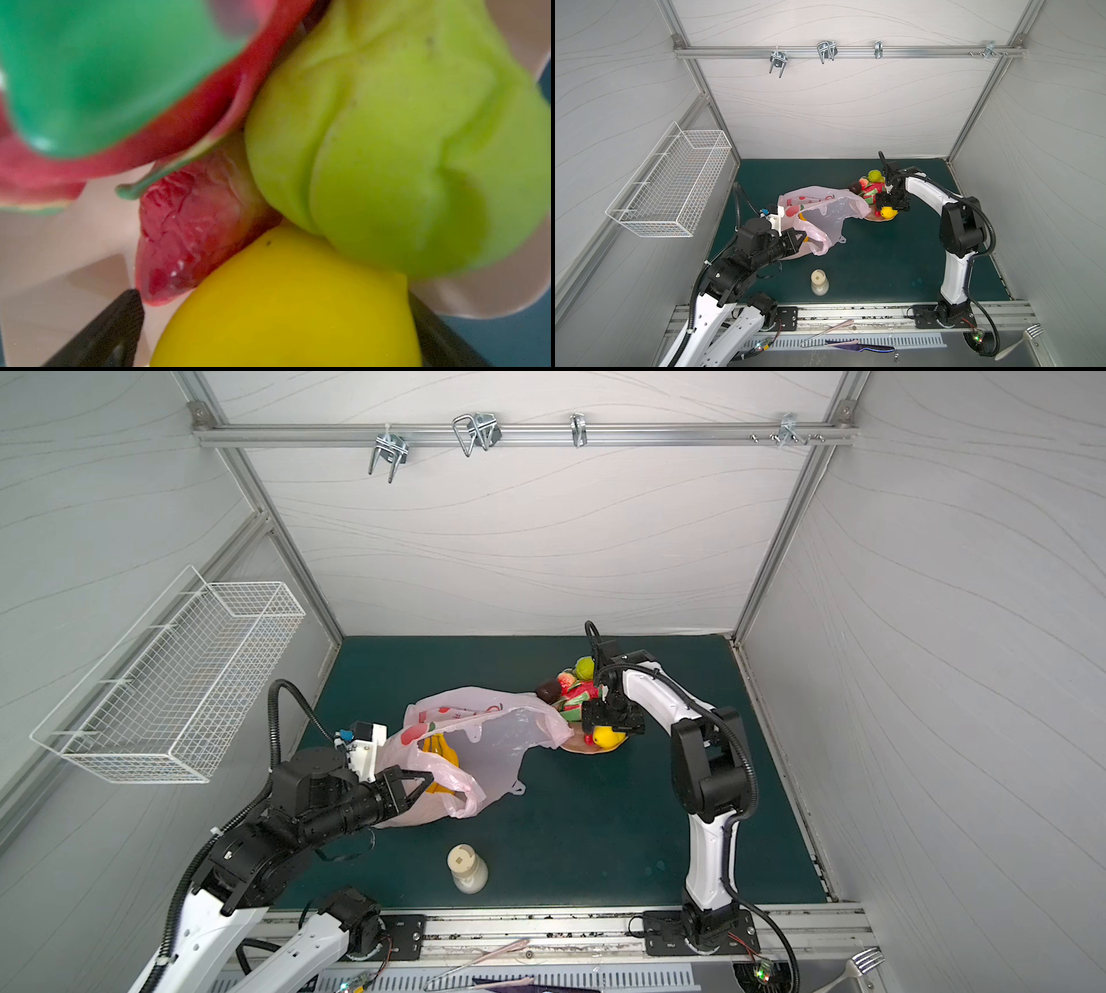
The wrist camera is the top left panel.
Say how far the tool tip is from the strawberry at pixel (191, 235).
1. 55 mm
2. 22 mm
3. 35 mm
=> 3
